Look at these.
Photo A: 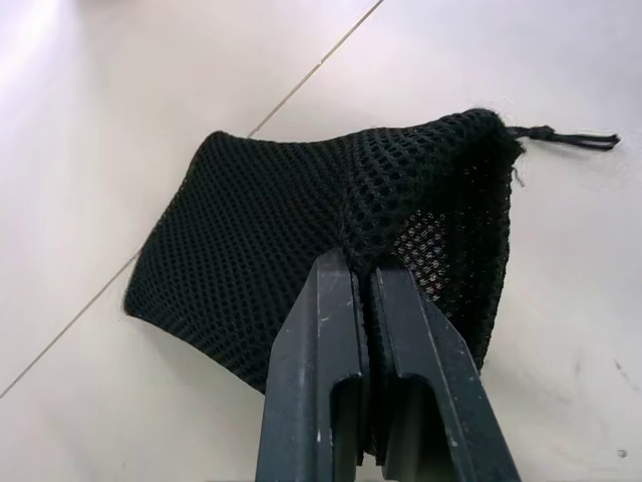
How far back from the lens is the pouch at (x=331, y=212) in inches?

5.2 in

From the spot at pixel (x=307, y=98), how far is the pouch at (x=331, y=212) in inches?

4.0 in

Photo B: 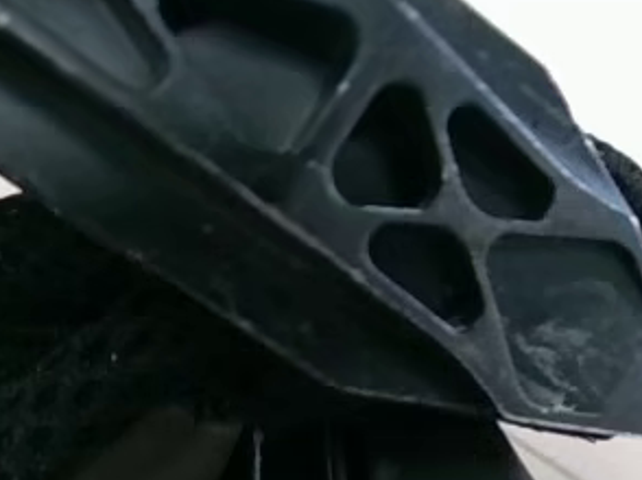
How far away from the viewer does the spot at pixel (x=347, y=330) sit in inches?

2.4 in

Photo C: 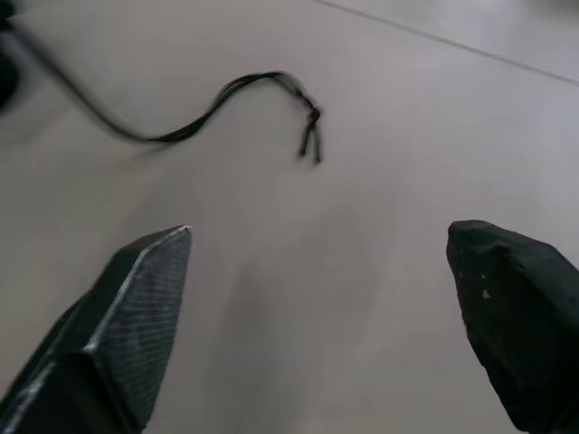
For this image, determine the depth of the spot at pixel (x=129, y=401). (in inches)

2.4 in

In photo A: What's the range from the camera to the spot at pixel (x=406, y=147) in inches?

3.5 in

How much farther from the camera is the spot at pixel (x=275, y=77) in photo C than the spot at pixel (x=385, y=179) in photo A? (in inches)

4.3 in

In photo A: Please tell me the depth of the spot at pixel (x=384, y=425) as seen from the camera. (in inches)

2.5 in

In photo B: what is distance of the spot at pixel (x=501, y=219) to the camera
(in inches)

2.6 in

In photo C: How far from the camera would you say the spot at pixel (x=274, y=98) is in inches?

7.3 in

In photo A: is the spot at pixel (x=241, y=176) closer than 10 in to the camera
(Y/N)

Y

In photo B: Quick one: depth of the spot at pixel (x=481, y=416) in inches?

2.6 in

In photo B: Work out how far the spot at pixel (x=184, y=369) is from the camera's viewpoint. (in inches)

2.8 in

